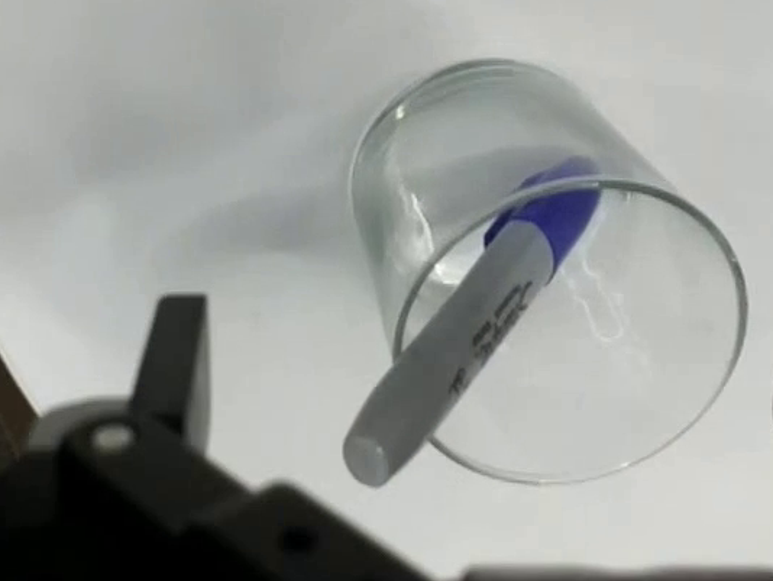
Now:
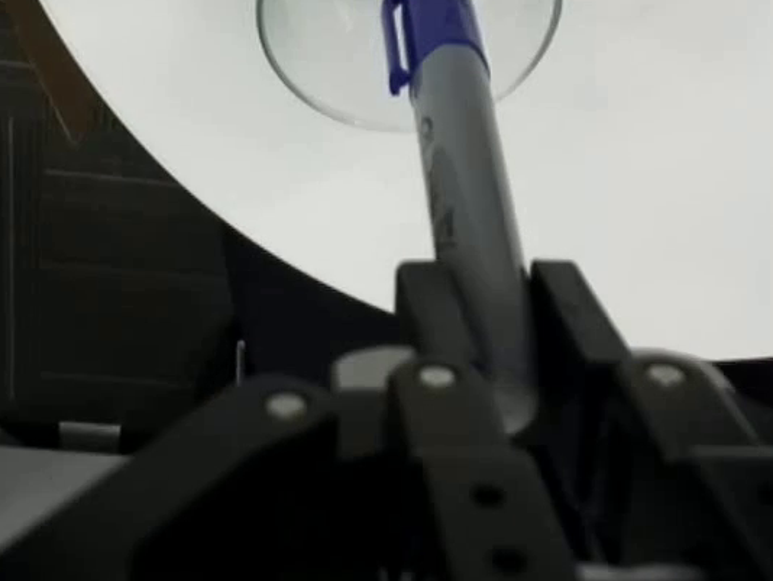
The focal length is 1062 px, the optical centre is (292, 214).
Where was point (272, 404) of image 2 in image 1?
on the gripper
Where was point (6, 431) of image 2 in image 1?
out of view
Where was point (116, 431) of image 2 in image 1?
out of view
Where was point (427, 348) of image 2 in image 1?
on the gripper
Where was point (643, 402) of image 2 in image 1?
on the gripper
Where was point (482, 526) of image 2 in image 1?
on the gripper
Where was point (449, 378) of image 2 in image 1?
on the gripper
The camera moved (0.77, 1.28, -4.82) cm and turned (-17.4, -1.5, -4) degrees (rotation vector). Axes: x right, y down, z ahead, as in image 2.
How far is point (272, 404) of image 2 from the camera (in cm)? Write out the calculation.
Same point in image 1: it moves with the camera, so can't triangulate
Estimated depth ≈ 11.9 cm
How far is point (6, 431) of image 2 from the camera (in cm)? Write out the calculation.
Same point in image 1: out of view, so can't triangulate
Estimated depth ≈ 193.6 cm
